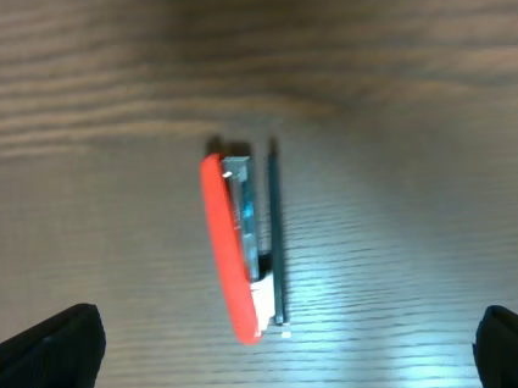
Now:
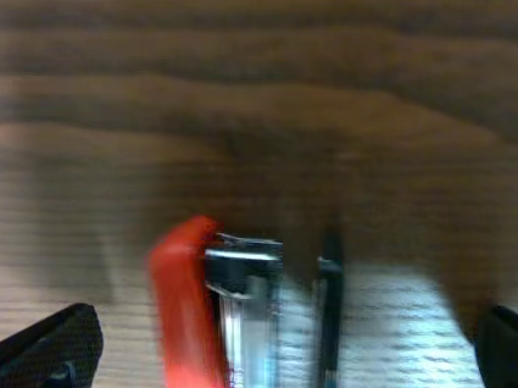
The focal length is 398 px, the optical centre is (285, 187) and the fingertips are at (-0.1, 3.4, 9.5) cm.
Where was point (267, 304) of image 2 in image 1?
[247, 177]
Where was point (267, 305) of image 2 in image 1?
[247, 178]
